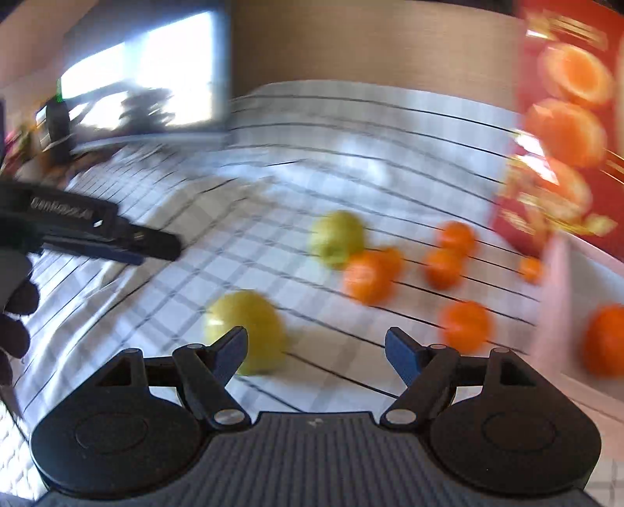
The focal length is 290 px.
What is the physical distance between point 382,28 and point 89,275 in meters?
0.521

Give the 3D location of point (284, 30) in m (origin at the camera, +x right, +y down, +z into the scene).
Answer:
(-0.049, -0.375, 0.359)

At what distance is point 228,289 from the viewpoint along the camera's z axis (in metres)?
0.285

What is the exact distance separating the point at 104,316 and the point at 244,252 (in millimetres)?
180

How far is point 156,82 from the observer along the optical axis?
0.377m

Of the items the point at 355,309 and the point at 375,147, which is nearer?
the point at 355,309

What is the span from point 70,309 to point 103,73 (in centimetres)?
55.5

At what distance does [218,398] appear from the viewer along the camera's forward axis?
6.2cm

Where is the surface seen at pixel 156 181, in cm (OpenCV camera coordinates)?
(-24.8, -12.5, 39.3)

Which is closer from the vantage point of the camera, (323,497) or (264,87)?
(323,497)

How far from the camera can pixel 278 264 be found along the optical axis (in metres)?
0.310

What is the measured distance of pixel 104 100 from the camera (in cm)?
46.8

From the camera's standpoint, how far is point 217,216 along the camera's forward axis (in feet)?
1.254

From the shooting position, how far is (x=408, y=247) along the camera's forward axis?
1.060ft

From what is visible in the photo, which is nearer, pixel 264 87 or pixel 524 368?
pixel 524 368

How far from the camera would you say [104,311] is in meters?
0.252

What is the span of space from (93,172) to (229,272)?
1.635ft
